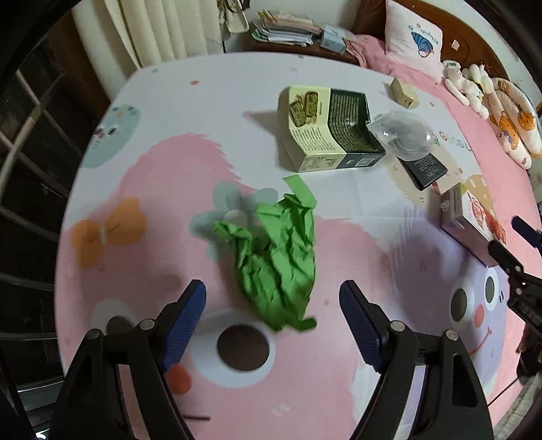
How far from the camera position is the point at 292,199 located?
12.4cm

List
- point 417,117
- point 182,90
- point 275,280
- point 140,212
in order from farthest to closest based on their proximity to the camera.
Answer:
point 417,117 → point 182,90 → point 140,212 → point 275,280

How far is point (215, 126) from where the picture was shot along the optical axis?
0.665 ft

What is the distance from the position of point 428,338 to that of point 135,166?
27.0cm

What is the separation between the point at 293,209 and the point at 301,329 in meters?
0.075

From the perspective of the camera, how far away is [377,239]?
0.175 meters

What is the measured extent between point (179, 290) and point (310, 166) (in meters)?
0.154

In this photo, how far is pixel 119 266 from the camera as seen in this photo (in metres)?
0.153

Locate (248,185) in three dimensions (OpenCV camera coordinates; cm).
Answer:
(-1.9, -3.8, 18.3)

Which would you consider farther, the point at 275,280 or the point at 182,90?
the point at 182,90

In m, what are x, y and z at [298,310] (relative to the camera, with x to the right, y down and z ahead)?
(0.017, 0.050, 0.122)

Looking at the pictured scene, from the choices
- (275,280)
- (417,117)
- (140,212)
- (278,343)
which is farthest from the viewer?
(417,117)

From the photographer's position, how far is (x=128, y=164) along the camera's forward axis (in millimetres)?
184

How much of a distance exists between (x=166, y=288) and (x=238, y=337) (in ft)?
0.232

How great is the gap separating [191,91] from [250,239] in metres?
0.233

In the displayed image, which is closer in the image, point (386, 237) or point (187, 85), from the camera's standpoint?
point (386, 237)

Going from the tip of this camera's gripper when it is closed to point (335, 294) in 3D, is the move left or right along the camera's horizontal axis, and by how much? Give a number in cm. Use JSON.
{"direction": "right", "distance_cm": 5.3}

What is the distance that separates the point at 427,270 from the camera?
169 mm

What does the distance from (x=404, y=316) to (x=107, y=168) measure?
352mm

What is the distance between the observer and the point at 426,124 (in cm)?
24.4

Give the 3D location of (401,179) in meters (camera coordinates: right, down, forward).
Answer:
(0.149, -0.056, 0.199)

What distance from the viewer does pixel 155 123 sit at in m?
0.203

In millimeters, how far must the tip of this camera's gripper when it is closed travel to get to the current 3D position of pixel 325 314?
60

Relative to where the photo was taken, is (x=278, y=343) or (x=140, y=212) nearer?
(x=278, y=343)

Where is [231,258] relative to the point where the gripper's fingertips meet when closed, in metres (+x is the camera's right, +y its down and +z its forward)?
(-0.031, -0.012, 0.032)

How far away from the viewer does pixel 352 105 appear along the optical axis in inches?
7.02

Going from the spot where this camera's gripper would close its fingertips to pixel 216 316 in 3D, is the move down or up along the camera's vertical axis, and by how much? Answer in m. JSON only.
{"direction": "down", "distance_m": 0.033}
